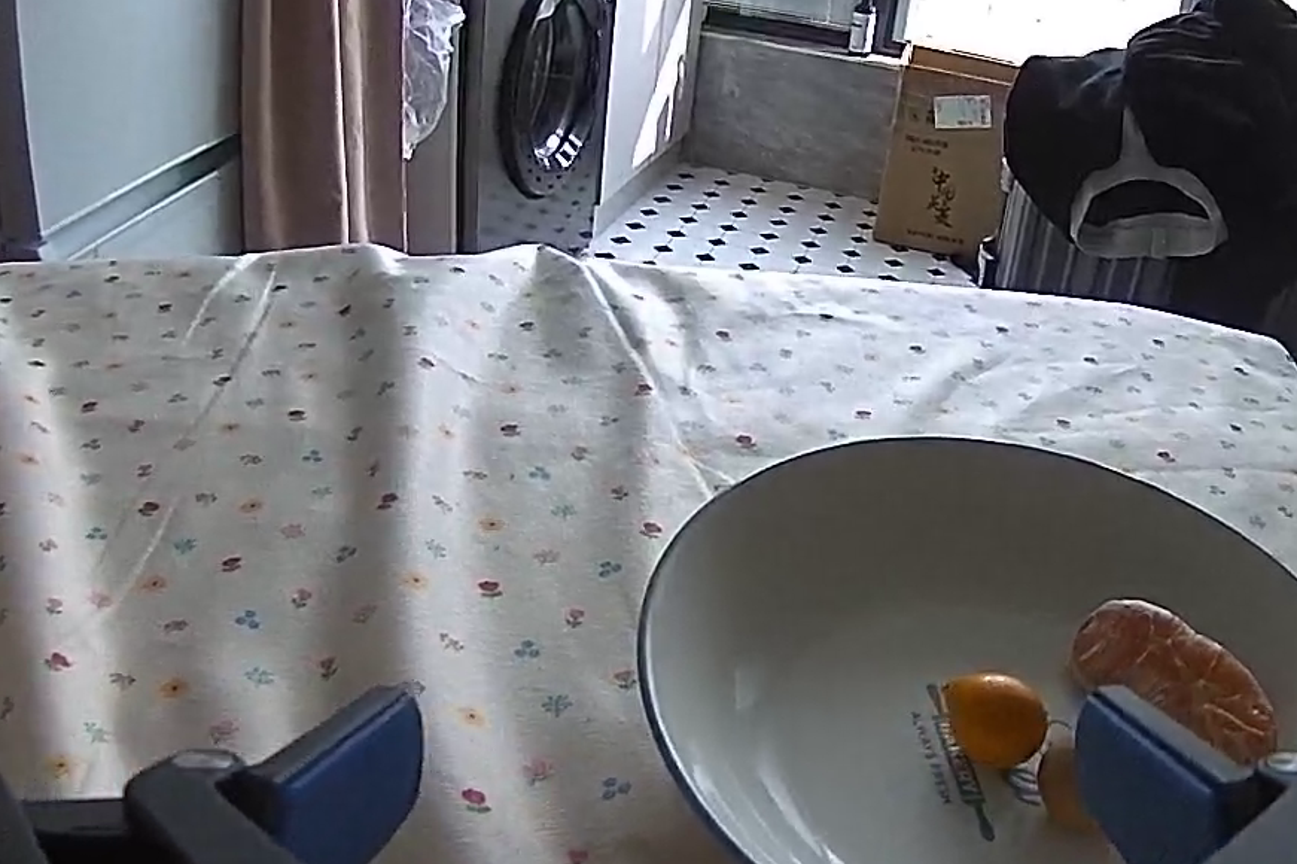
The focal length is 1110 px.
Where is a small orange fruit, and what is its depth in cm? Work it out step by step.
Position in the image: (992, 709)
Opposite edges: (950, 731), (1044, 707)
Size in the image = √((1044 - 950)² + (731 - 707)²) = 97 px
Physical size ≈ 2.6 cm
Depth = focal length × physical size / size in the image = 1110 × 2.6 / 97 = 29.8 cm
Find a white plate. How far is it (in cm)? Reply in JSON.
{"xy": [810, 615], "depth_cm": 31.4}
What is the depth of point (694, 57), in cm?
279.6
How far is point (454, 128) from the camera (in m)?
1.586
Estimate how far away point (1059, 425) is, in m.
0.458
